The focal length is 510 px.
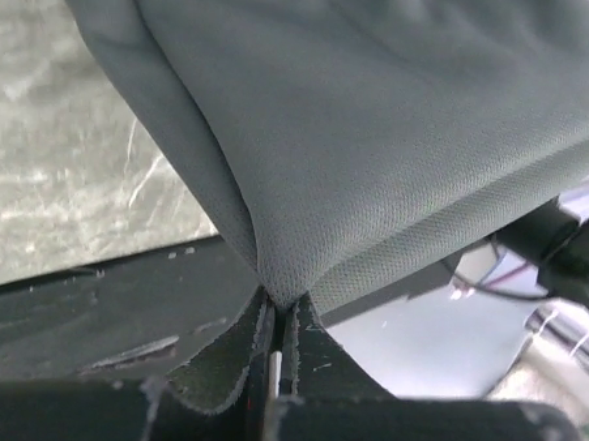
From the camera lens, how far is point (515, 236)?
0.48m

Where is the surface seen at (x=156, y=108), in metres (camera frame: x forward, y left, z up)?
(0.178, 0.048, 0.038)

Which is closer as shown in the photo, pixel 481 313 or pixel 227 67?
pixel 227 67

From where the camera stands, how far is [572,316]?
2.340 ft

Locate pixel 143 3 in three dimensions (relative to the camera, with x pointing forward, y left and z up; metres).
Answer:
(0.194, 0.057, 0.082)

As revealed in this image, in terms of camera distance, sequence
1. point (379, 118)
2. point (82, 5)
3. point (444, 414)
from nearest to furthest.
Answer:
point (444, 414) < point (379, 118) < point (82, 5)

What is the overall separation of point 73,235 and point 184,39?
119 mm

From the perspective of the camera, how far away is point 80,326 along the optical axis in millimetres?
279

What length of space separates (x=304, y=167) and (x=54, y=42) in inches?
4.86

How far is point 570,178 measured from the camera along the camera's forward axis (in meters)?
0.20

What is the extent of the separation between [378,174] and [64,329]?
204 millimetres

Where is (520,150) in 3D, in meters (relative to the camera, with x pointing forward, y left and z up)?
(0.176, -0.079, 0.024)

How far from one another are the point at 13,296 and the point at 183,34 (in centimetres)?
15.5

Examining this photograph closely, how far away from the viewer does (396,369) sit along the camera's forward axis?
1.886 ft

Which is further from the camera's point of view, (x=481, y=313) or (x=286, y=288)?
(x=481, y=313)

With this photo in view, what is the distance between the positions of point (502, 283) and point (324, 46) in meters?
0.49

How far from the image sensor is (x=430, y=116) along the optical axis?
0.569 feet

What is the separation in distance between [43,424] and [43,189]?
22.3 cm

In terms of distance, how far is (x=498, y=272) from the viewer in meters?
0.59

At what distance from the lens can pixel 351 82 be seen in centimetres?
17.9

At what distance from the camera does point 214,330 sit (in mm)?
343

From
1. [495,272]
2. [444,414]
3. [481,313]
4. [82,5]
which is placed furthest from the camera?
[481,313]

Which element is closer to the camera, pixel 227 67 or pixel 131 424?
pixel 131 424
